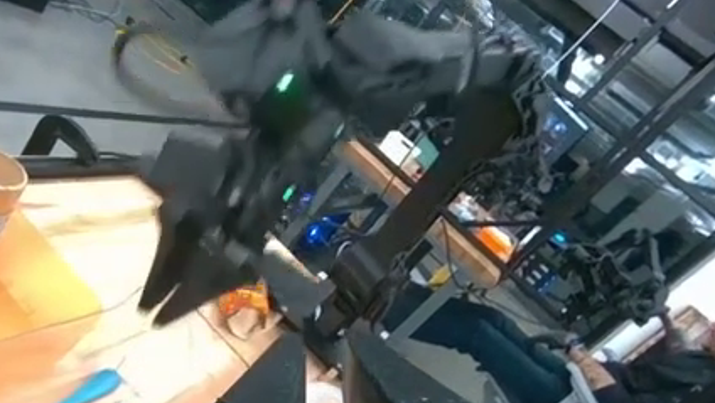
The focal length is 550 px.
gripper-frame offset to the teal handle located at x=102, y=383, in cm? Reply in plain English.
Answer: 17.4 centimetres left, 21.9 centimetres down and 33.2 centimetres forward in the gripper frame.
